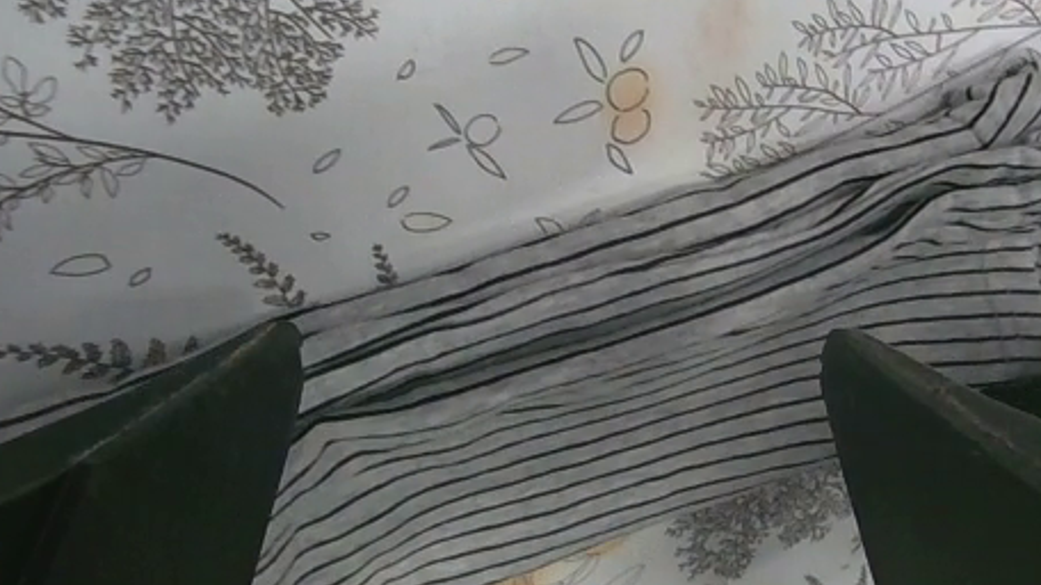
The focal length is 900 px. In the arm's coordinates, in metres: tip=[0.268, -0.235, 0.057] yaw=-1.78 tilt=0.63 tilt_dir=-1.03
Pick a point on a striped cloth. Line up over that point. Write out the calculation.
Striped cloth: pixel (512, 407)
Going straight down, the gripper lands at: (479, 259)
Offset right in the picture ~ 0.006 m
Offset up in the picture ~ -0.038 m
Picture right, in the arm's axes = (cos(yaw), sin(yaw)) = (cos(-1.78), sin(-1.78)) = (-0.208, -0.978)
Picture up, in the arm's axes = (-sin(yaw), cos(yaw)) = (0.978, -0.208)
Move = offset right * picture right + offset up * picture up = 0.006 * (-0.208, -0.978) + (-0.038) * (0.978, -0.208) = (-0.038, 0.002) m
Goal = tip + move = (0.268, -0.235) + (-0.038, 0.002) = (0.230, -0.233) m
Length of the move = sqrt((-0.038)**2 + 0.002**2) = 0.038 m
Lined up before the move (within 0.02 m)? 0.038 >= 0.02, so no
